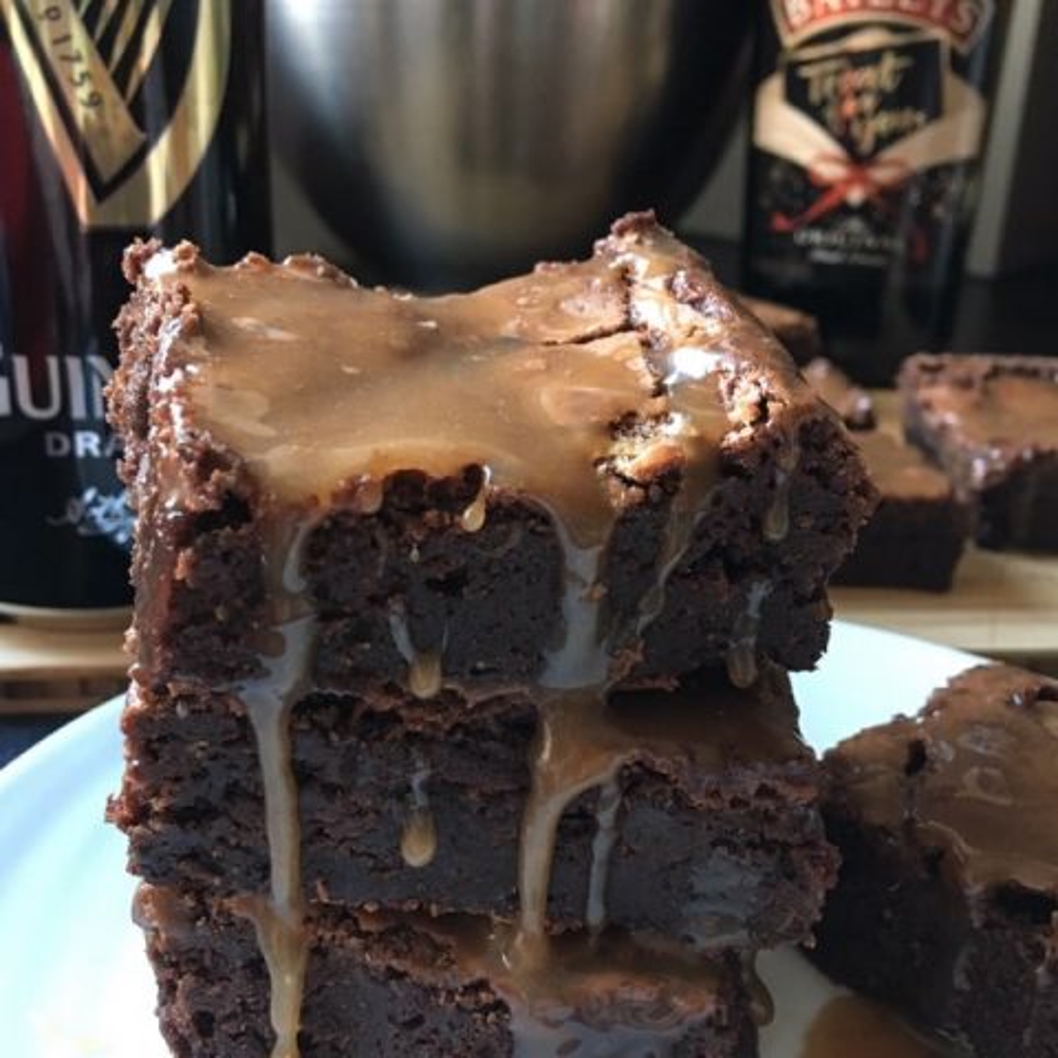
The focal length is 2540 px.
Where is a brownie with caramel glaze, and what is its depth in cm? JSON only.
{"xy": [488, 501], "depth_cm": 19.6}
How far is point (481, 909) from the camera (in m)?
0.22
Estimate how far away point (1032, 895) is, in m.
0.23
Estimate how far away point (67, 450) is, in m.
0.27
